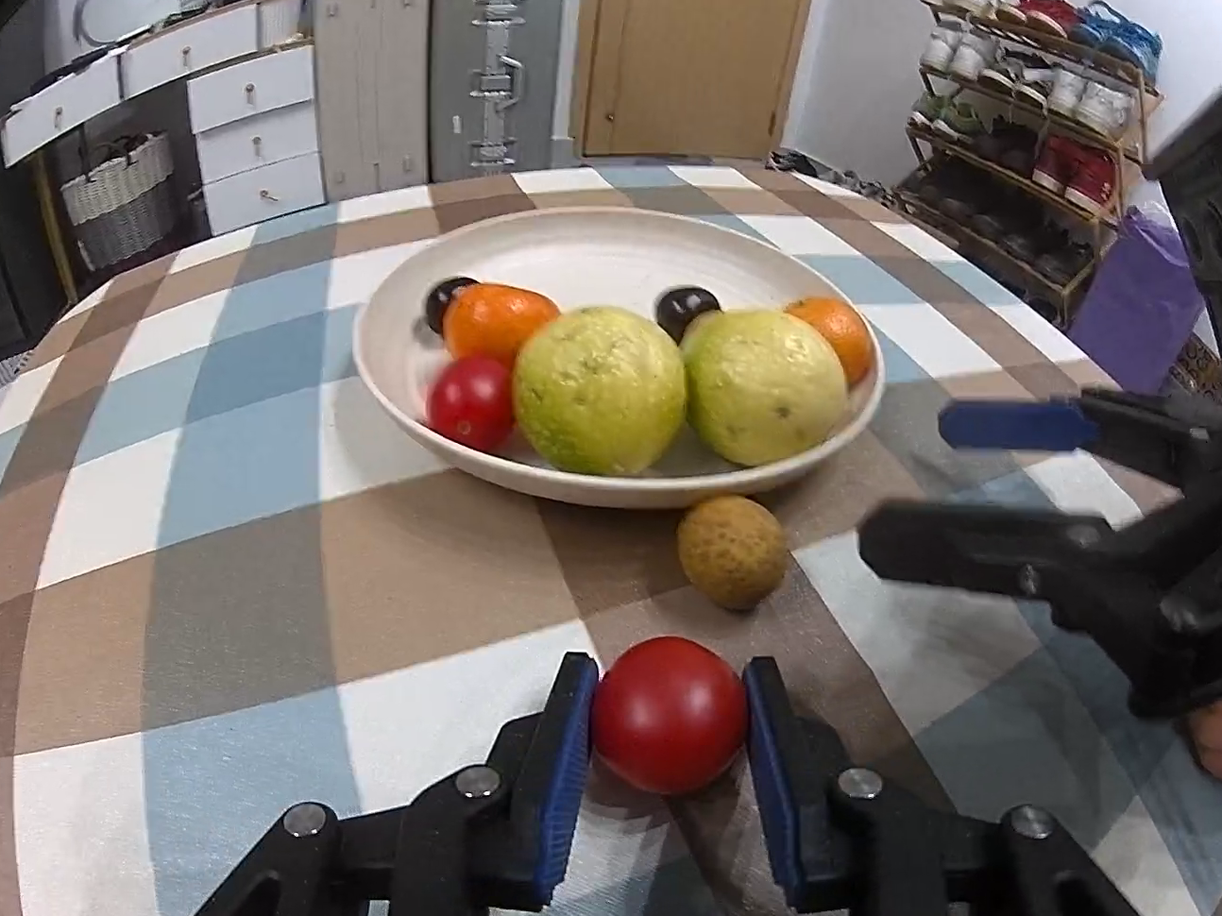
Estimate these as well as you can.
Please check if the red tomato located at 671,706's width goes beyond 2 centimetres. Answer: yes
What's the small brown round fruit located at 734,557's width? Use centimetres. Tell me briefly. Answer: 2.9 centimetres
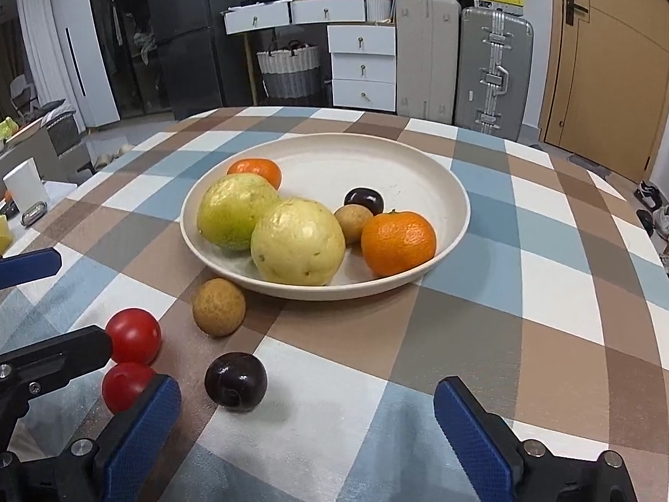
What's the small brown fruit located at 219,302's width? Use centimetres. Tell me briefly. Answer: 2.6 centimetres
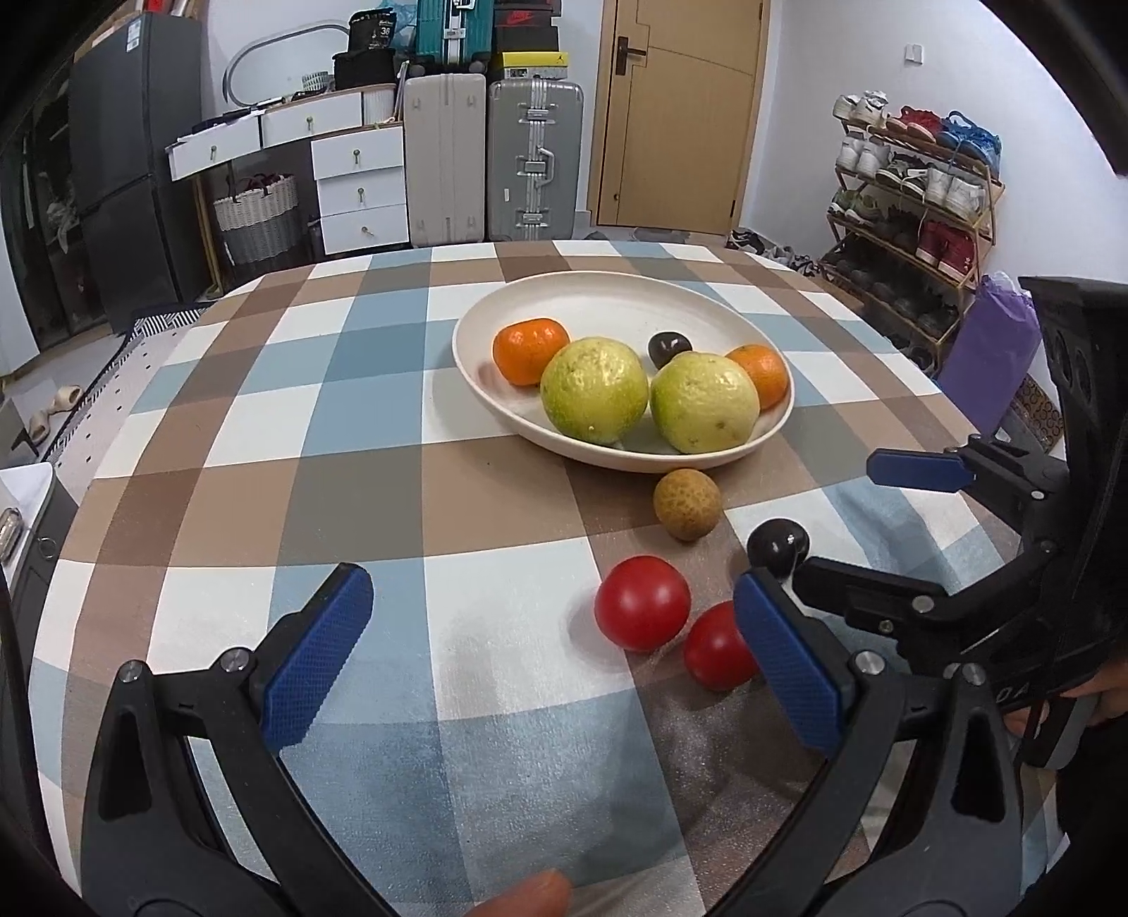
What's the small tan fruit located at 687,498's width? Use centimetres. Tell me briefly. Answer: 2.6 centimetres
